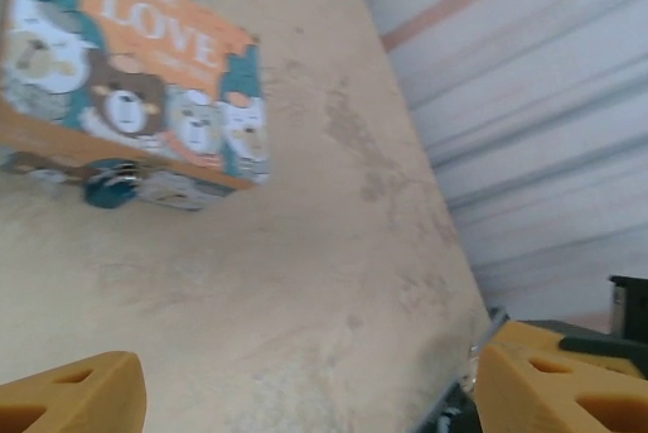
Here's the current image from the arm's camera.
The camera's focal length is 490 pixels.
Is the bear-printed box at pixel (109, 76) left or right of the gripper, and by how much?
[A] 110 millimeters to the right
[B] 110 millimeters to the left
B
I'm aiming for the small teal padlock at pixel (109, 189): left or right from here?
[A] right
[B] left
B
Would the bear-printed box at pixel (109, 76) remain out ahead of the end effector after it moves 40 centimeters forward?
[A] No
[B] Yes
A
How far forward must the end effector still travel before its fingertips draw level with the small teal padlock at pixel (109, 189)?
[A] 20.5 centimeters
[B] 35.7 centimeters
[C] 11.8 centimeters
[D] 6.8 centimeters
A
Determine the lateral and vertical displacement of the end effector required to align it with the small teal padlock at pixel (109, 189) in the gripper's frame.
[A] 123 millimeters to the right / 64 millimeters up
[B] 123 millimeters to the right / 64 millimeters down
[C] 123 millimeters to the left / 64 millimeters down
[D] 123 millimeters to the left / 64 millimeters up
C
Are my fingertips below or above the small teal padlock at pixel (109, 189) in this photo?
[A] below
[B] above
A
